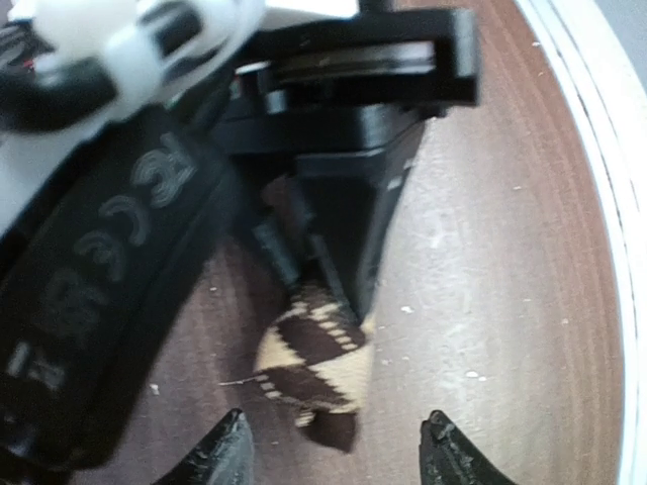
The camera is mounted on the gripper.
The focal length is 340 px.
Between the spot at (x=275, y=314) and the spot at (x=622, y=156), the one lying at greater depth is the spot at (x=622, y=156).
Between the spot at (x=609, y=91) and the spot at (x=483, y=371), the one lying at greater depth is the spot at (x=609, y=91).
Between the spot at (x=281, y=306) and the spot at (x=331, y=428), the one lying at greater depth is the spot at (x=281, y=306).
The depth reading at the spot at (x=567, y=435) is 15.8 centimeters.
